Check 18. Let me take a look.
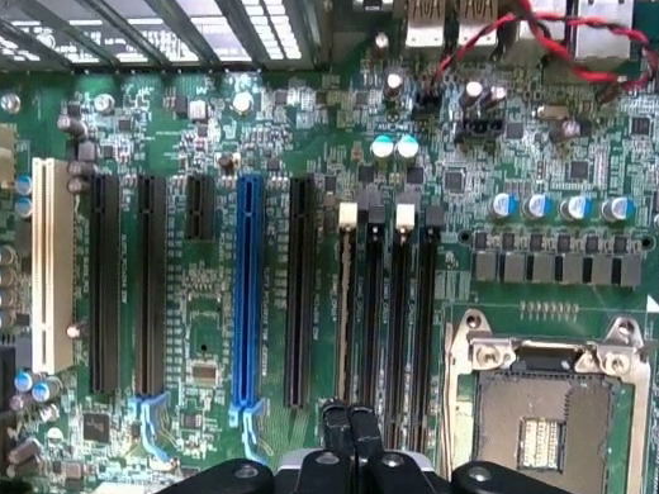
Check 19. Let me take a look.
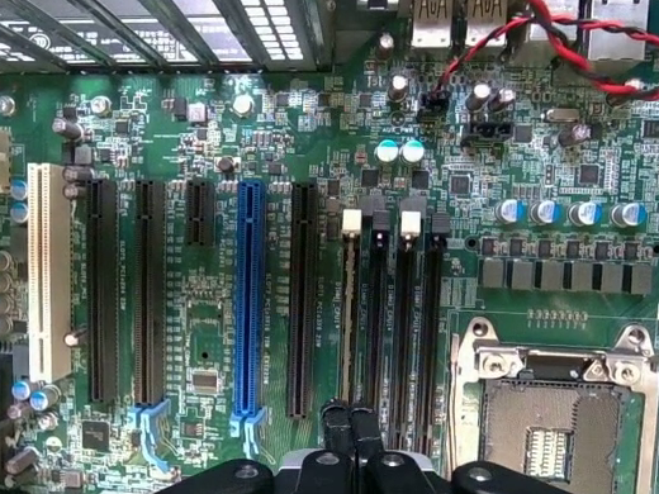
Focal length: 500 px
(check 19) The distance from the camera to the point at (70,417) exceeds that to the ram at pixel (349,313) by 3.1 cm.
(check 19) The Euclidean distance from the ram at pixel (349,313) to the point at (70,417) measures 13.1 cm.
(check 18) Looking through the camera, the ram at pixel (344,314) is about 17.9 cm away.
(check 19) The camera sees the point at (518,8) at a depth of 17.1 cm.
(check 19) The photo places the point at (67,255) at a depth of 19.6 cm.
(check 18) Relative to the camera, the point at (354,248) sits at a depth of 19.4 cm.
